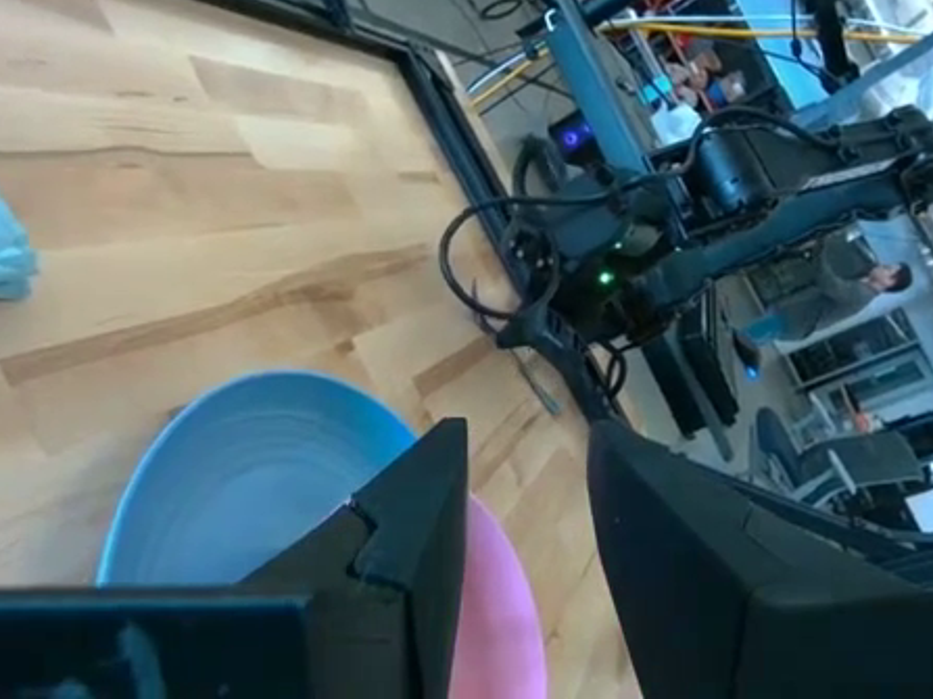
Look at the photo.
> Is the target, the blue plate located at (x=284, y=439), left or right of where the fingers are? Use a full sentence.
From the hand's current position, the blue plate is to the left.
> alignment move for the pink bowl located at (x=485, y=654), in m? Use a full sentence.
Lining up the fingers on the pink bowl means moving them 0.000 m to the left and 0.300 m down.
> Does the TCP fall short of the pink bowl after 0.1 m along its heading? Write 1 for yes and 0 for no.
1
> Would moving the gripper 0.14 m in its pointing direction leave it still before the blue plate? Write 1 for yes and 0 for no.
1
